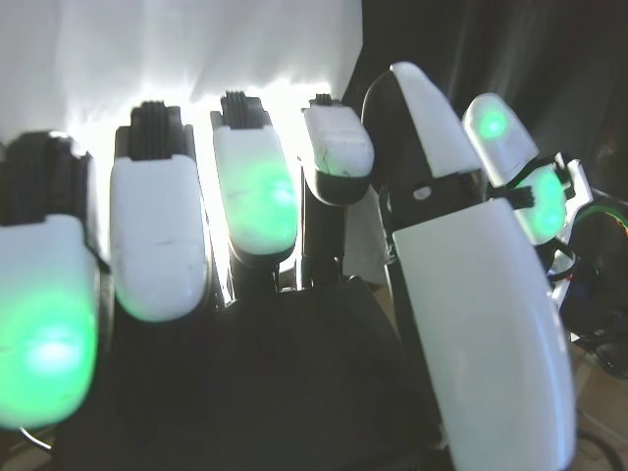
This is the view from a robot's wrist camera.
the surface at x=491, y=58 distance from viewpoint	18 inches
the surface at x=67, y=112–the surface at x=98, y=36 distance	3 inches
camera range to the surface at x=492, y=19	17 inches
